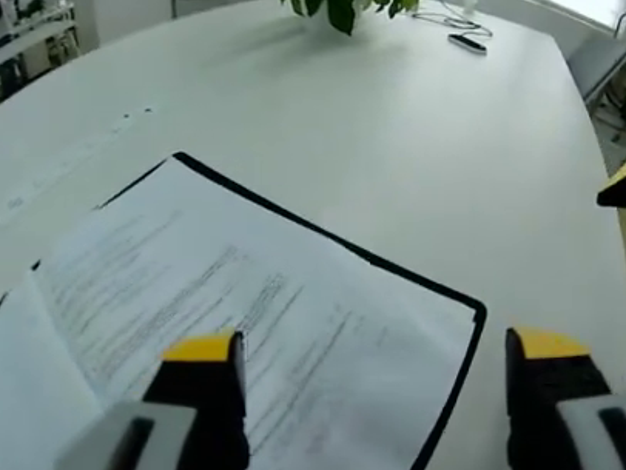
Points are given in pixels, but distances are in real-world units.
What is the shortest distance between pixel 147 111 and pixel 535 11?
2222 mm

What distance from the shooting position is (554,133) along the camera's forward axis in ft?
1.205

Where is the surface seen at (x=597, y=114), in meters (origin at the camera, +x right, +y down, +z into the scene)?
(1.763, -0.702, 1.347)

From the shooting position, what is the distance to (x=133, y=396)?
0.153 meters

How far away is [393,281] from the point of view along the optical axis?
0.675 feet

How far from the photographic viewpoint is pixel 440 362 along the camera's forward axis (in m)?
0.160

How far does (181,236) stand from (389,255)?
6.21 inches

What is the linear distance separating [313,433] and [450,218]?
20.2 centimetres

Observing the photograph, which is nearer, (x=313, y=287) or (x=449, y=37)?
(x=313, y=287)

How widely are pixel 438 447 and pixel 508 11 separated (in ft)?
7.542

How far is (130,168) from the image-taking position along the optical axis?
0.304 metres

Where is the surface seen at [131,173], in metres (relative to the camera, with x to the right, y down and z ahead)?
(-0.193, -0.055, 0.299)

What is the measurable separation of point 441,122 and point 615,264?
0.893ft

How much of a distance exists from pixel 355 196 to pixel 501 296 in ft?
0.482

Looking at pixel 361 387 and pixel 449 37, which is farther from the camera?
pixel 449 37

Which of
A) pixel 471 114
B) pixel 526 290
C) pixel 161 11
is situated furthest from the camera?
pixel 161 11

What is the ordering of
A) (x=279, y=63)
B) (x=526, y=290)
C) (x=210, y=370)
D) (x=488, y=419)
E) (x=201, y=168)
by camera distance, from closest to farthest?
(x=210, y=370) < (x=488, y=419) < (x=526, y=290) < (x=201, y=168) < (x=279, y=63)

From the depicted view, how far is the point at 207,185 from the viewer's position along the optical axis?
27.6cm

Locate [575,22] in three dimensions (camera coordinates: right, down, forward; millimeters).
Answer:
(1612, -1304, 1196)

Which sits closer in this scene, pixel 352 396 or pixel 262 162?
pixel 352 396

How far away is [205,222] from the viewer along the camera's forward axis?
0.245 metres

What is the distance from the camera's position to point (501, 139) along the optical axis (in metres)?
0.348

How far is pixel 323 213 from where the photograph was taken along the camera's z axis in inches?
10.41
